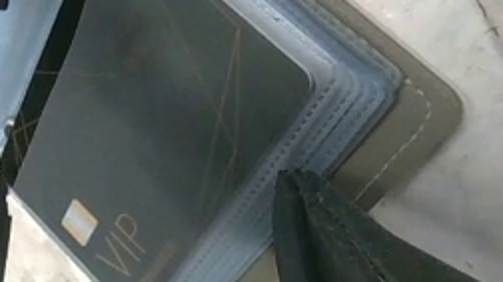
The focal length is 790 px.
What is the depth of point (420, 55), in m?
0.140
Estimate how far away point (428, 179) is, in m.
0.147
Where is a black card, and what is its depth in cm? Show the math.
Location: (158, 105)
Endpoints: (47, 53), (232, 196)
Apparent size = √((232 − 47)² + (196 − 53)²) = 234 px
Physical size ≈ 5.2 cm
Distance = focal length × physical size / apparent size = 790 × 5.2 / 234 = 17.6 cm
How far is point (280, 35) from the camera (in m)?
0.139
